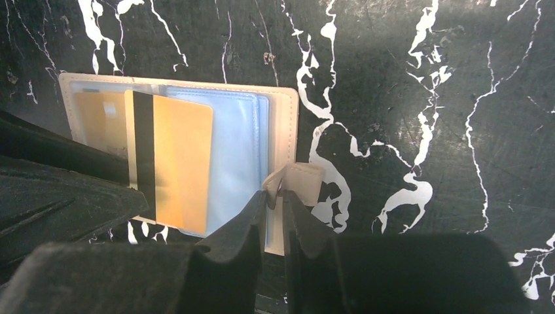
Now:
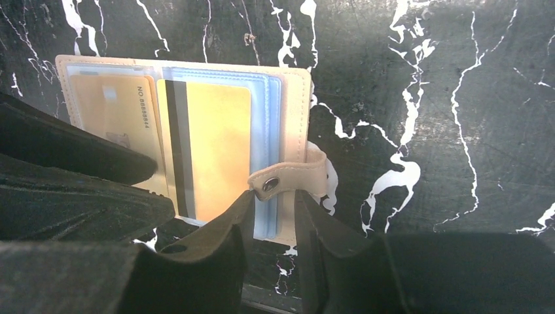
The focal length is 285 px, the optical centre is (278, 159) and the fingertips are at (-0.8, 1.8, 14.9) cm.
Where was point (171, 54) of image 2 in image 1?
[190, 69]
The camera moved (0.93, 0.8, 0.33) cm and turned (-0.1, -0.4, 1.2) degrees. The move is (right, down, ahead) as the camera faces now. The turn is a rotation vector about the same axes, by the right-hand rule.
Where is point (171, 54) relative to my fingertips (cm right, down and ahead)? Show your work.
In image 1: (190, 69)
Lens distortion: small
Corrected for the turn = (190, 69) rotated by (0.1, 0.4, -1.2) degrees = (190, 70)
Disparity in x = 190 - 171 = 19 px
Pixels from centre = 190 - 278 = -88 px
Depth = (focal length × move right - pixels from centre × move ahead) / disparity = (285 × 0.93 - (-88) × 0.33) / 19 = (265.05 - (-29.04)) / 19 = 294.09 / 19 = 15.5 cm
Right of the camera = (x - centre x) × depth / focal length = (171 - 278) × 15.5 / 285 = -5.8 cm
Down from the camera = (y - centre y) × depth / focal length = (54 - 159) × 15.5 / 285 = -5.7 cm
Offset = (right, down, depth) - fingertips = (-5.8, -5.7, 15.5) - (-0.8, 1.8, 14.9) = (-5.0, -7.5, 0.6) cm
Would closing now pinch that exact spot? no
